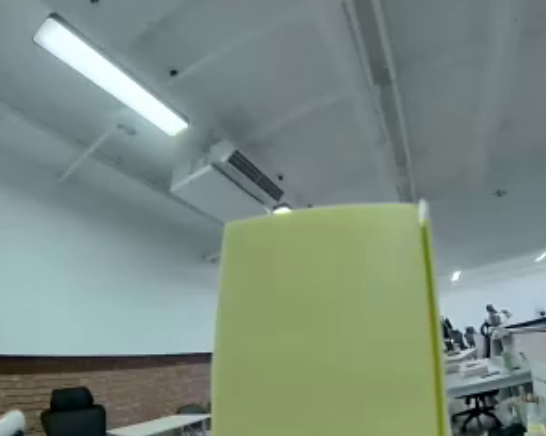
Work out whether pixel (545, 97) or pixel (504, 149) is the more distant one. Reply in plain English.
That would be pixel (504, 149).
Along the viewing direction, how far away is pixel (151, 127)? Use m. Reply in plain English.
That's 2.8 metres.
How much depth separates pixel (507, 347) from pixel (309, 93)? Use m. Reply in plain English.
Close to 1.0 metres.
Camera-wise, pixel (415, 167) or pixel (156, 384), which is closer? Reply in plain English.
Pixel (156, 384) is closer to the camera.
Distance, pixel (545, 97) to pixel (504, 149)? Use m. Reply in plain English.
Just about 1.1 metres.
